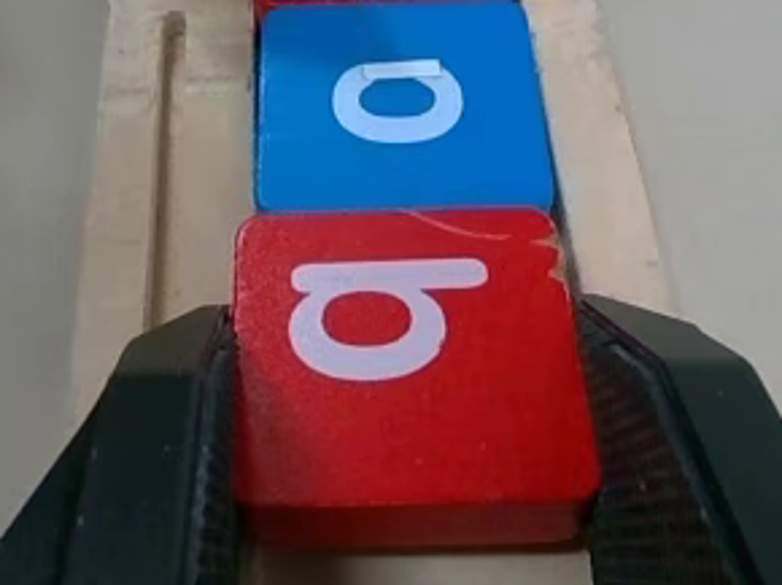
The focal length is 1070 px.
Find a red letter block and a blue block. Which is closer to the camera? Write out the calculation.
Red letter block: pixel (411, 408), depth ≈ 8.6 cm
Blue block: pixel (395, 103), depth ≈ 11.3 cm
Compare the depths: 8.6 < 11.3
Answer: red letter block
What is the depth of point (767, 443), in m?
0.070
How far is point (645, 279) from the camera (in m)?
0.106
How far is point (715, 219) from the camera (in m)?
0.116
